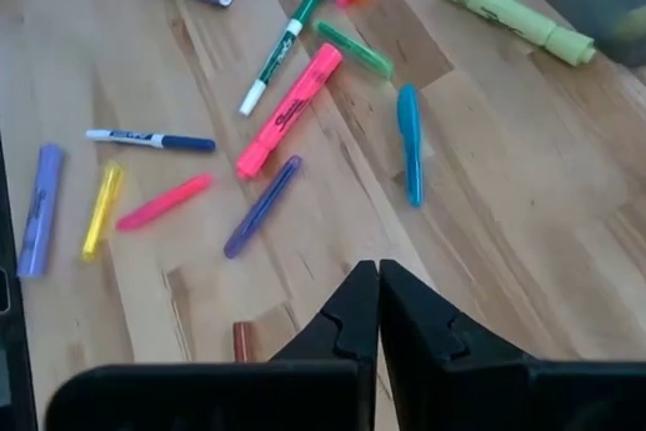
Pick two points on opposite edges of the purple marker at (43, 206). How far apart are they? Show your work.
Real span ≈ 12.1 cm
Edge pixels: (30, 277), (55, 144)
Span in the image = √((55 − 30)² + (277 − 144)²) = 135 px
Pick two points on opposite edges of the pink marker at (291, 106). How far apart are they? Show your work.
Real span ≈ 12.0 cm
Edge pixels: (240, 175), (334, 49)
Span in the image = √((334 − 240)² + (175 − 49)²) = 157 px
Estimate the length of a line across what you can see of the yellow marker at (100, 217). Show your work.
Real span ≈ 8.4 cm
Edge pixels: (89, 261), (115, 164)
Span in the image = √((115 − 89)² + (261 − 164)²) = 100 px
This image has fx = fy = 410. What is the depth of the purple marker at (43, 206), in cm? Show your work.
Distance from the camera = focal length × real span / span in the image = 410 × 12.1 / 135 = 36.7 cm
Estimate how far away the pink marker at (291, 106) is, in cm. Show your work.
Distance from the camera = focal length × real span / span in the image = 410 × 12.0 / 157 = 31.3 cm
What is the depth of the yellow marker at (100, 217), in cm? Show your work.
Distance from the camera = focal length × real span / span in the image = 410 × 8.4 / 100 = 34.4 cm
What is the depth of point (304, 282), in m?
0.279
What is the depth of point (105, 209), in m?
0.340
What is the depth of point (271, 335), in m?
0.275
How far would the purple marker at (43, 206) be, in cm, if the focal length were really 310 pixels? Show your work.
Distance from the camera = focal length × real span / span in the image = 310 × 12.1 / 135 = 27.8 cm
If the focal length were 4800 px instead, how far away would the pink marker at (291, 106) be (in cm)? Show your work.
Distance from the camera = focal length × real span / span in the image = 4800 × 12.0 / 157 = 366.9 cm
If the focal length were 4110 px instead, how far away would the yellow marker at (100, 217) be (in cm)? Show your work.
Distance from the camera = focal length × real span / span in the image = 4110 × 8.4 / 100 = 345.2 cm
